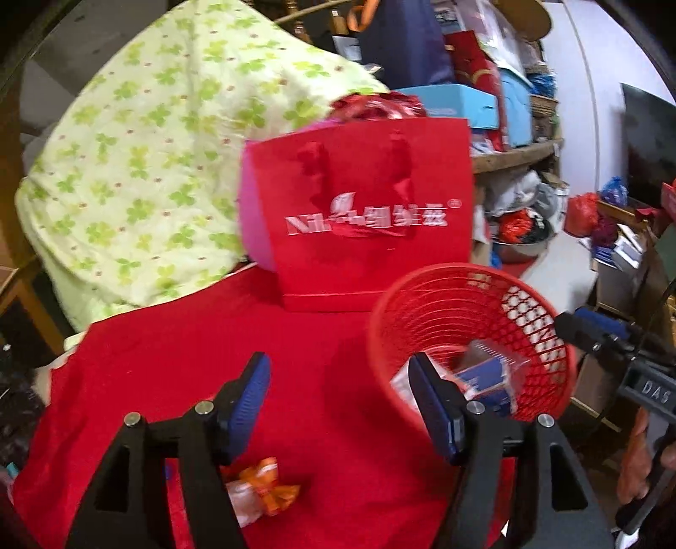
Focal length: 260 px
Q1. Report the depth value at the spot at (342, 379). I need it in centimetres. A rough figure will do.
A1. 37

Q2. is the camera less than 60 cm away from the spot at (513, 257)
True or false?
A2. false

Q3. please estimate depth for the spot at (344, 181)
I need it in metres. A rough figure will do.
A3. 0.36

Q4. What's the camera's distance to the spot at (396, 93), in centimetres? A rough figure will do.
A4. 42

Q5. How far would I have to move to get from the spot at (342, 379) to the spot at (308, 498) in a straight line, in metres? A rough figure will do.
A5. 0.18

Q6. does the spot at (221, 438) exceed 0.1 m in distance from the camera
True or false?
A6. false

